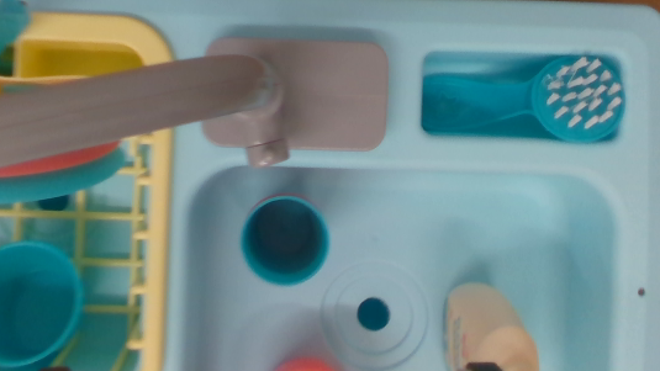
Question: Panning a tight window horizontally from the round drain toward the grey faucet: is that a pan to the right or left? Answer in JSON.
Answer: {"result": "left"}

Question: Suppose the lens is sharp at the distance of the teal mug. Is the grey faucet blurry from being in front of the focus or behind the focus? Answer in JSON.
Answer: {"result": "in front of the focus"}

Question: Which piece, right or left, would the teal cup land in if the picture were sliced top to bottom at a point between the teal cup and the detergent bottle at 490,333? Answer in JSON.
Answer: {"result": "left"}

Question: Panning a tight window horizontally from the teal mug toward the round drain: is that a pan to the left or right? Answer in JSON.
Answer: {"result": "right"}

Question: Using pixel coordinates with the origin at the top-left corner, does the teal mug have a smaller x value than the teal cup? Answer in JSON.
Answer: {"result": "yes"}

Question: If the left and right halves of the photo were swapped, would the grey faucet end up in the left half? Answer in JSON.
Answer: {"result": "no"}

